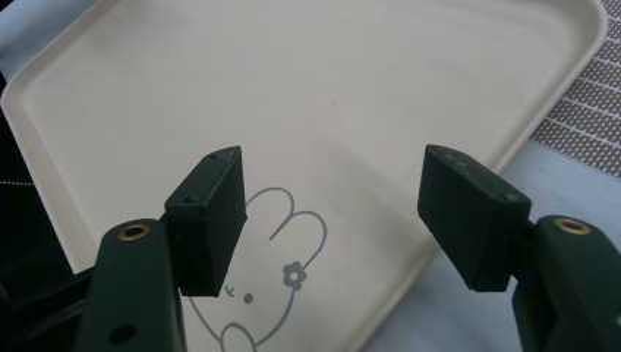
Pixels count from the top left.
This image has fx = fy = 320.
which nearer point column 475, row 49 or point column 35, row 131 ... point column 475, row 49
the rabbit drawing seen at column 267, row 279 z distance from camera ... 14.2 centimetres
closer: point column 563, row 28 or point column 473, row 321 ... point column 473, row 321
